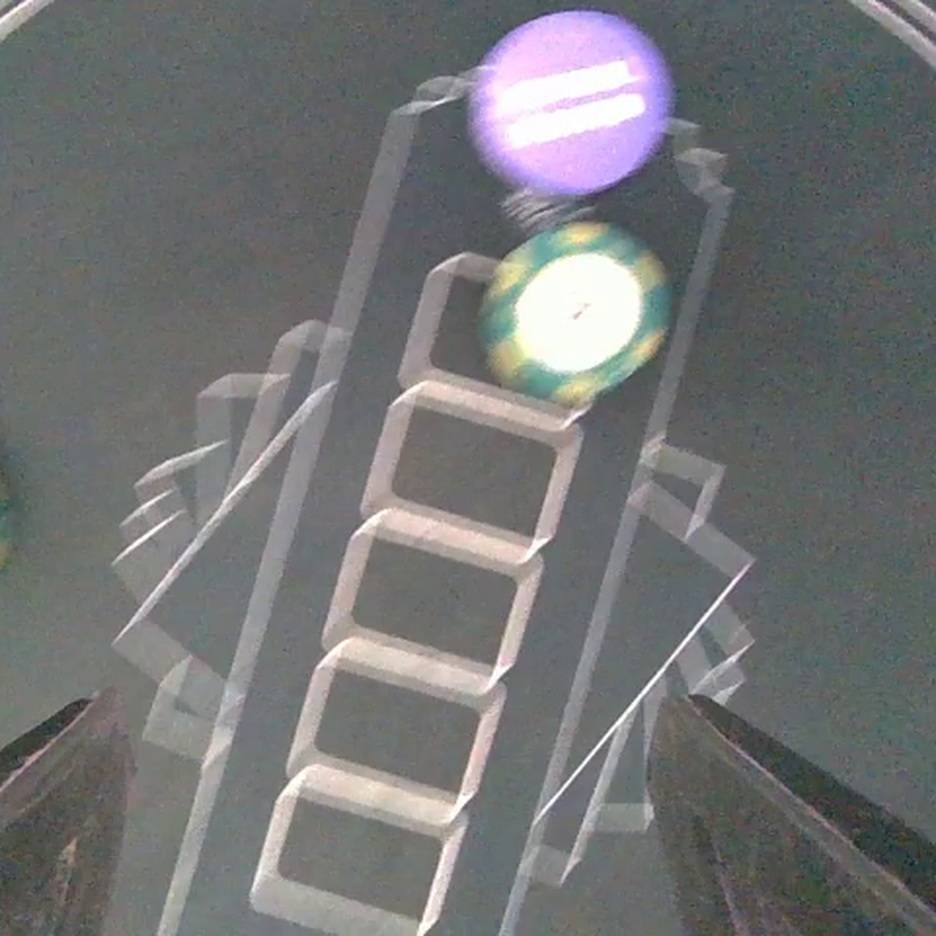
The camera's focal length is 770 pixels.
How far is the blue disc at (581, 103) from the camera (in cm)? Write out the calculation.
Actual size ≈ 5.2 cm
Edges: (468, 103), (671, 103)
Size in the image = 671 - 468 = 203 px
Depth = focal length * actual size / size in the image = 770 * 5.2 / 203 = 19.7 cm
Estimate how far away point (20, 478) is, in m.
0.202
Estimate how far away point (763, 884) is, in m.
0.068
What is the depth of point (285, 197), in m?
0.199
